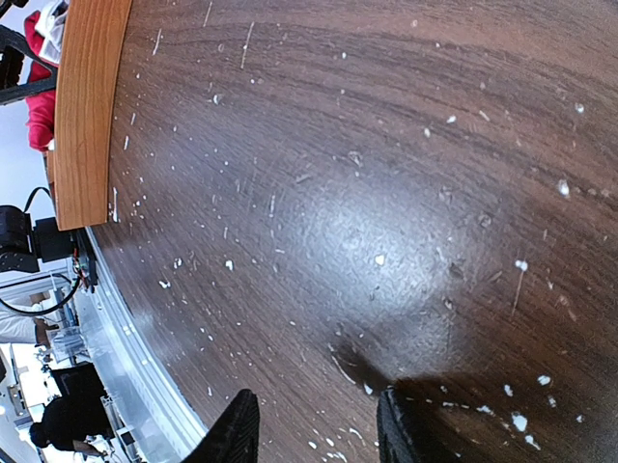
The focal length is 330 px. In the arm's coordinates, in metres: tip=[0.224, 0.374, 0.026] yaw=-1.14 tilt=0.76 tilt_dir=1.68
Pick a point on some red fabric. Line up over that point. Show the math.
Red fabric: pixel (42, 105)
Going straight down, the gripper lands at: (348, 383)
Gap right in the picture ≈ -0.265 m
Gap up in the picture ≈ 0.144 m
Picture right, in the arm's axes = (cos(yaw), sin(yaw)) = (cos(-1.14), sin(-1.14)) = (0.418, -0.909)
Picture up, in the arm's axes = (-sin(yaw), cos(yaw)) = (0.909, 0.418)
Move = gap right · picture right + gap up · picture up = -0.265 · (0.418, -0.909) + 0.144 · (0.909, 0.418) = (0.020, 0.301) m
Goal = tip + move = (0.224, 0.374) + (0.020, 0.301) = (0.244, 0.675) m
Length of the move = √(0.020² + 0.301²) = 0.302 m
Lined up before the move (within 0.02 m)? 0.302 ≥ 0.02, so no
